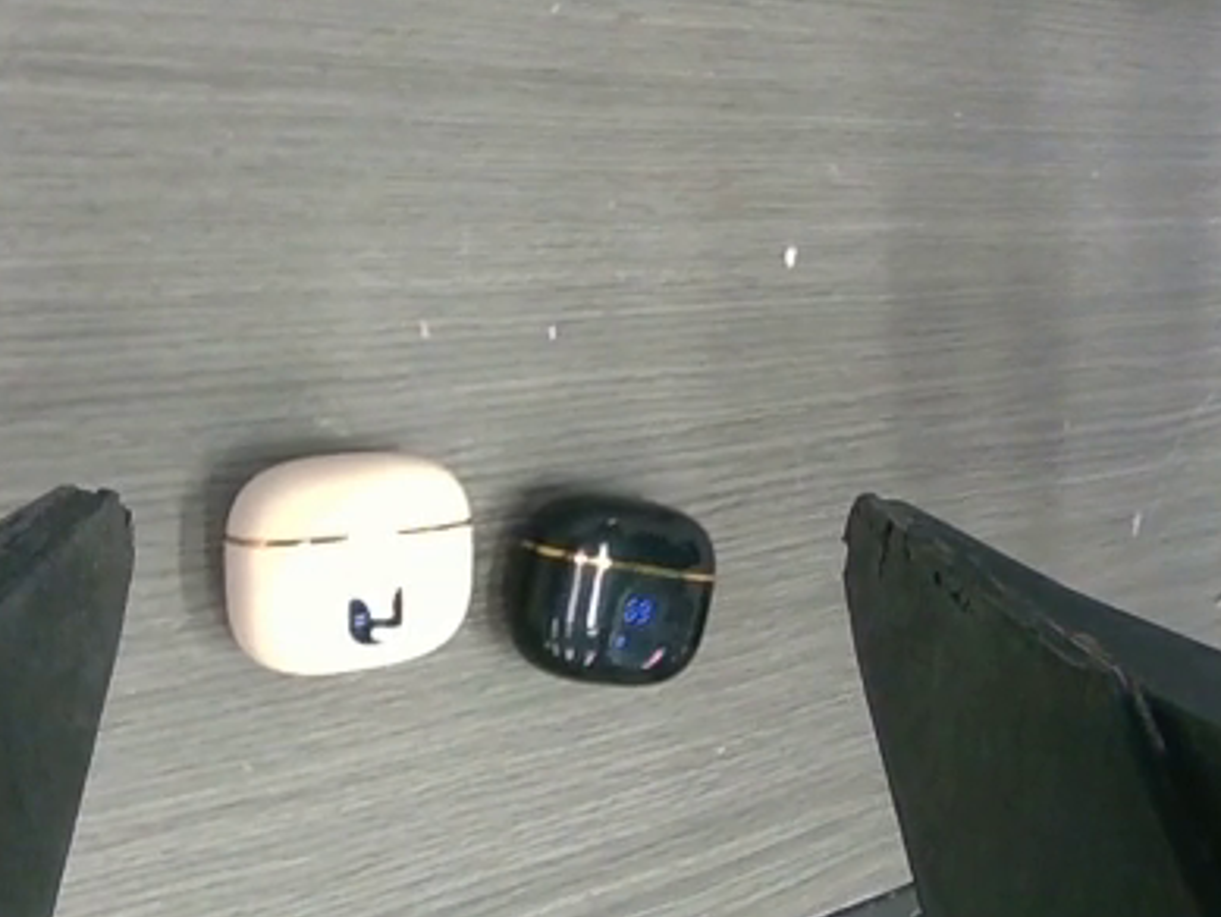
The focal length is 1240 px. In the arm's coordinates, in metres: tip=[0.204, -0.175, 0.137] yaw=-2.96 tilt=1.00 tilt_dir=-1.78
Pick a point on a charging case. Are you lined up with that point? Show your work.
Charging case: at (346, 548)
Spot straight below the gripper: (186, 469)
Offset right in the image ~ 0.025 m
Offset up in the image ~ -0.015 m
Image right, in the arm's axes = (cos(yaw), sin(yaw)) = (cos(-2.96), sin(-2.96)) = (-0.984, -0.181)
Image up, in the arm's axes = (-sin(yaw), cos(yaw)) = (0.181, -0.984)
Move = offset right * image right + offset up * image up = 0.025 * (-0.984, -0.181) + (-0.015) * (0.181, -0.984) = (-0.027, 0.010) m
Goal = tip + move = (0.204, -0.175) + (-0.027, 0.010) = (0.177, -0.165) m
Length of the move = sqrt((-0.027)**2 + 0.010**2) = 0.029 m
Lined up (within 0.02 m)? 0.029 >= 0.02, so no
